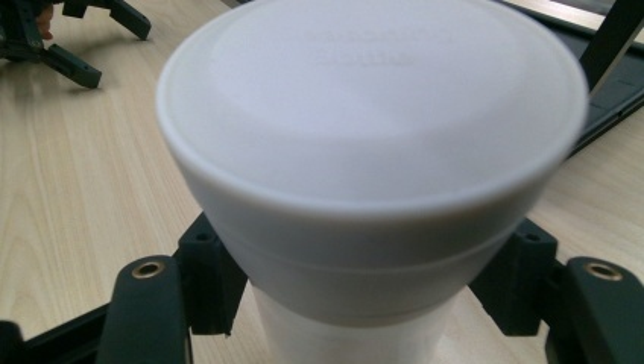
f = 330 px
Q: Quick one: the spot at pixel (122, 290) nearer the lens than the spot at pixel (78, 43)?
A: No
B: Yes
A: B
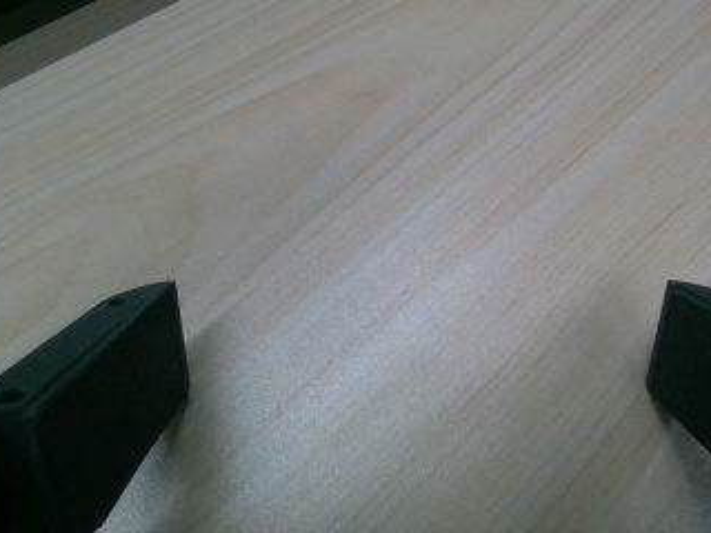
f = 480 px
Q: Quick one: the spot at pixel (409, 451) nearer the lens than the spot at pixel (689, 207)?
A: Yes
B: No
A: A
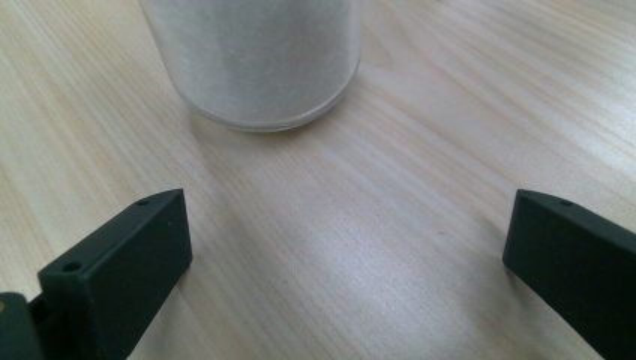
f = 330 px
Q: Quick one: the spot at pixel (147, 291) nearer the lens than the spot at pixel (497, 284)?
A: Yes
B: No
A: A
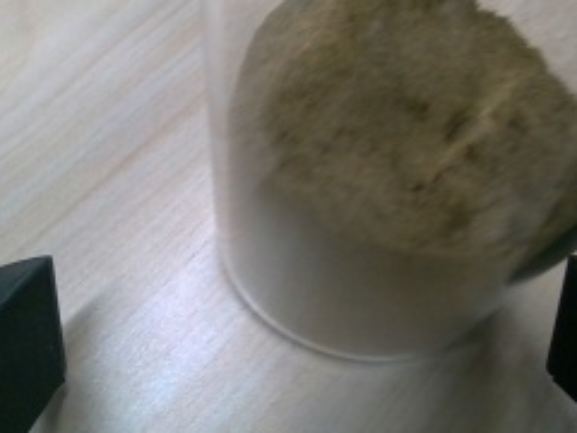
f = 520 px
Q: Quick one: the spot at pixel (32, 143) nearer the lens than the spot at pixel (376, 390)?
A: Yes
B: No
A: B
